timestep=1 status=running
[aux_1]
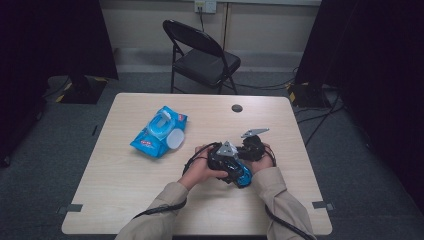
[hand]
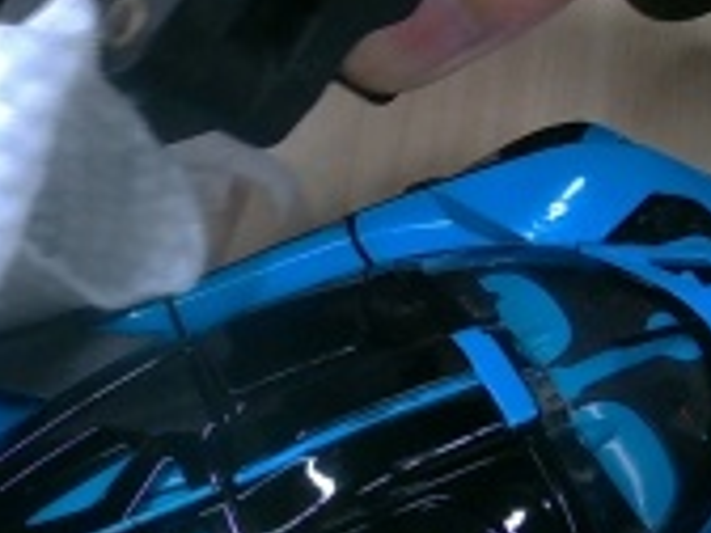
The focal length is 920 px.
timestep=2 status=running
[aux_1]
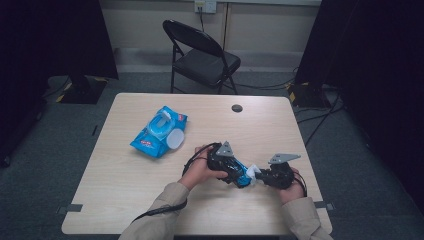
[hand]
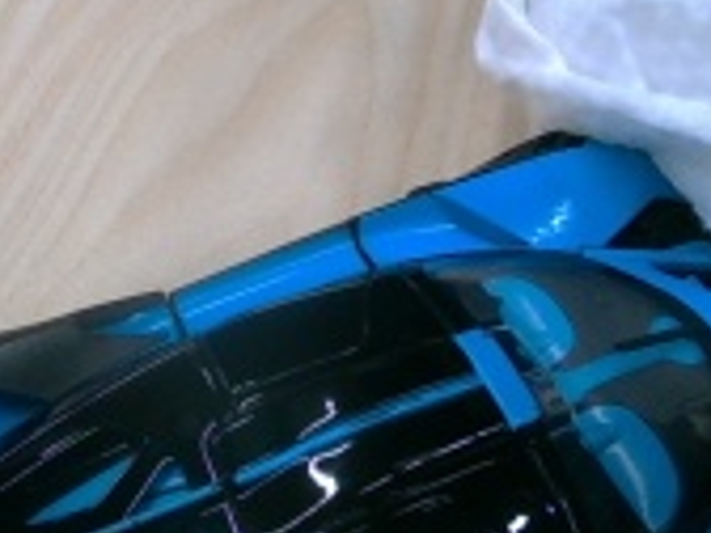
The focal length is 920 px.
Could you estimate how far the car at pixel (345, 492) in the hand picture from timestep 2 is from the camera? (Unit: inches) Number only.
3.4
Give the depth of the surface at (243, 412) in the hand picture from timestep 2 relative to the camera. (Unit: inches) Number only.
3.5
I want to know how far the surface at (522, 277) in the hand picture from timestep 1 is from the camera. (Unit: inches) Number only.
4.5
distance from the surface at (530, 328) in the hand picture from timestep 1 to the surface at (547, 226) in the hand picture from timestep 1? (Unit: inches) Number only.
0.6
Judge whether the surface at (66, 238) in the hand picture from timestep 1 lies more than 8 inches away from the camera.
nope
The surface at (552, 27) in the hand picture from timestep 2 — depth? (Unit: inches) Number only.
4.9
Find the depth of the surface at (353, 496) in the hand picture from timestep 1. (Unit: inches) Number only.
3.4
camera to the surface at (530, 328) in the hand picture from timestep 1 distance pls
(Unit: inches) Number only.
4.3
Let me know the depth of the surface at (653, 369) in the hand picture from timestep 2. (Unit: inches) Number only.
4.3
